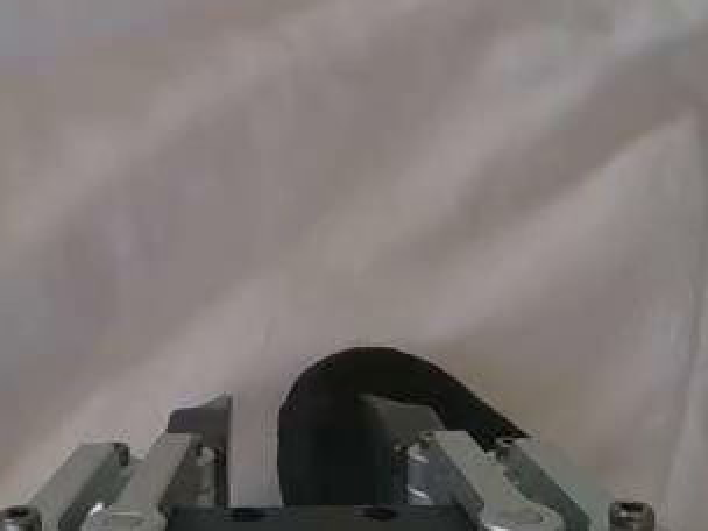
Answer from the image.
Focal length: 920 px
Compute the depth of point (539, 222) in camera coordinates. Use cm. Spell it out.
thirty-eight centimetres
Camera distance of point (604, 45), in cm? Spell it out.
forty-eight centimetres
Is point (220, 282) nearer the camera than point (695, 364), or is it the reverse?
point (220, 282)
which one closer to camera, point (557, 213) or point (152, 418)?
point (152, 418)
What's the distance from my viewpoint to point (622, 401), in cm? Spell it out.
thirty-seven centimetres
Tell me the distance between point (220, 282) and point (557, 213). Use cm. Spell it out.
seventeen centimetres
